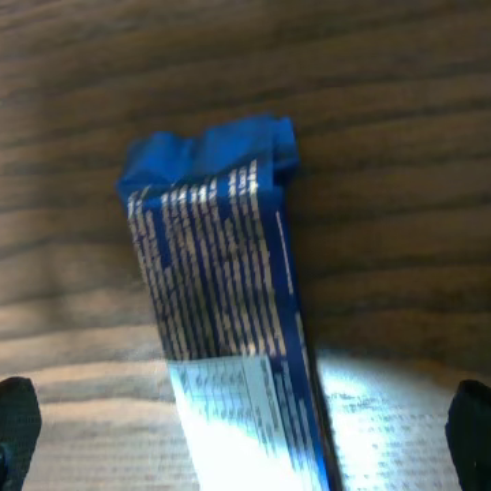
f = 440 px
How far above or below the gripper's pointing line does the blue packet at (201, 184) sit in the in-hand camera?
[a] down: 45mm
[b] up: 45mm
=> b
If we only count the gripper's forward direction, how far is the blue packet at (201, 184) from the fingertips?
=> 13mm.
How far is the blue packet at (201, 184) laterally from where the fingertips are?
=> Left: 7mm.
